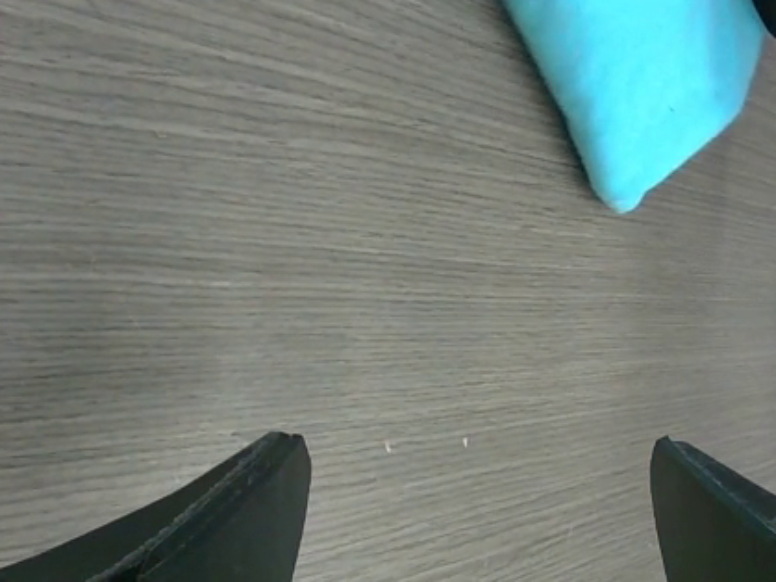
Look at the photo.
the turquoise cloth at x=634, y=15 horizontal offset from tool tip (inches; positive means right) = 2.1
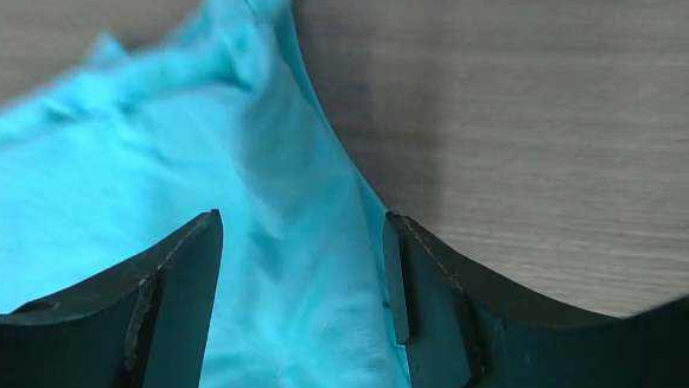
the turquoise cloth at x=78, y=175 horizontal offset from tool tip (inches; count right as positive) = -3.7
